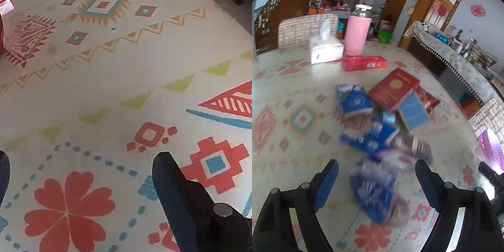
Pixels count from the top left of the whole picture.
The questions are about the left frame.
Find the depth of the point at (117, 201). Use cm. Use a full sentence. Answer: From where the picture was taken, the point at (117, 201) is about 14cm away.
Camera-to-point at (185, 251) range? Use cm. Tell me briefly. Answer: The point at (185, 251) appears at a camera distance of 8cm.
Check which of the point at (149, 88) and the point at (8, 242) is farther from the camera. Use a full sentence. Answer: Given the point at (149, 88) and the point at (8, 242), the farther one from the lens is the point at (149, 88).
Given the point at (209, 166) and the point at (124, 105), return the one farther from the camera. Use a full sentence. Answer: Depth comparison of the point at (209, 166) and the point at (124, 105): the farther is the point at (124, 105).
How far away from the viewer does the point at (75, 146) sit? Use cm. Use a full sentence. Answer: The photo places the point at (75, 146) at a depth of 17cm.
